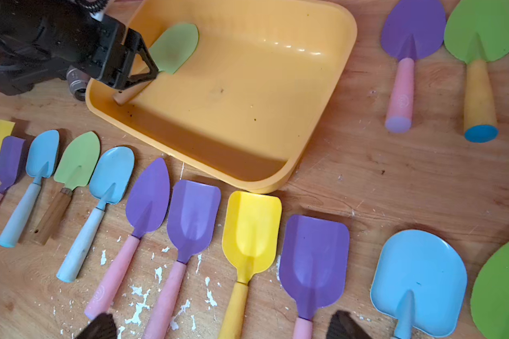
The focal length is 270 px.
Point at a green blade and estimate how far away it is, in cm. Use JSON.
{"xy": [481, 29], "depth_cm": 33.4}
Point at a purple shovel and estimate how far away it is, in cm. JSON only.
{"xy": [414, 27], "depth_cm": 36.2}
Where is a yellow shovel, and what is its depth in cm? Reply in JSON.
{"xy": [1, 126], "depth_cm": 55.8}
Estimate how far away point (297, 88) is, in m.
0.393
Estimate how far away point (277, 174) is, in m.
0.286
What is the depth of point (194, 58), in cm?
47.4
